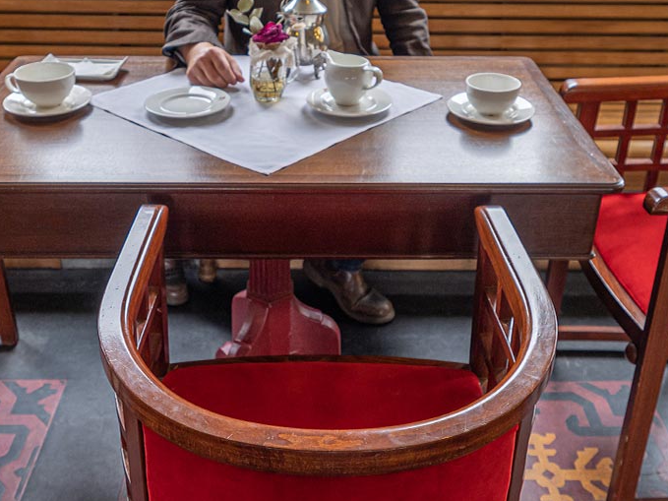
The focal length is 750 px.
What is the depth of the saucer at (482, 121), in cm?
175.4
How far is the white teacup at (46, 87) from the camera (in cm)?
178.5
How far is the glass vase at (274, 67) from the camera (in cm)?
183.8
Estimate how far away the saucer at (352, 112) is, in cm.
178.7
